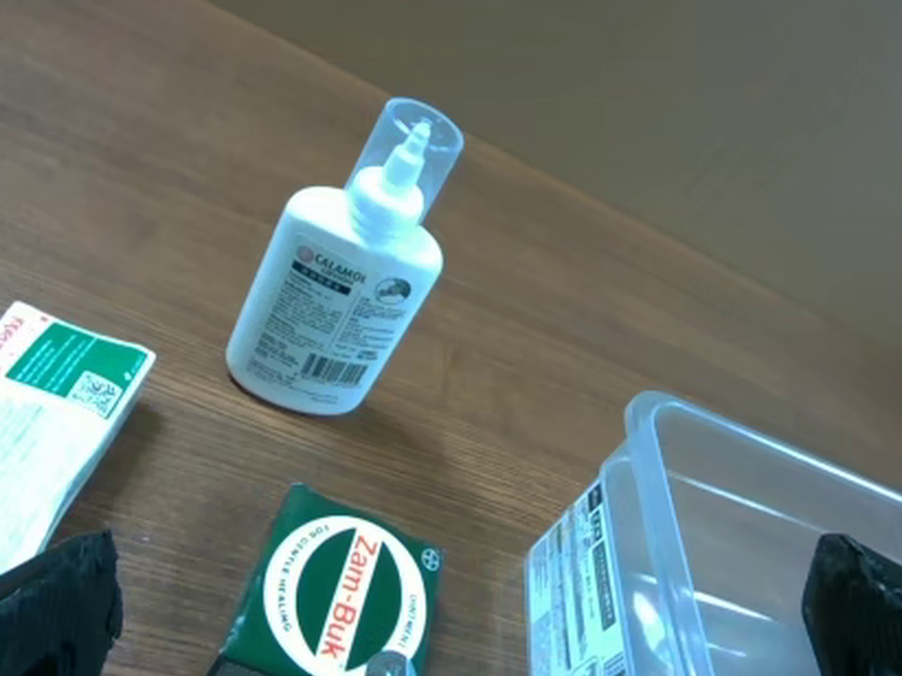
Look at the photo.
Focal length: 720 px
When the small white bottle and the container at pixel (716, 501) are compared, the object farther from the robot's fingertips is the container.
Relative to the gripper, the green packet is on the left.
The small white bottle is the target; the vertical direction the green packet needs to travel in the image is up.
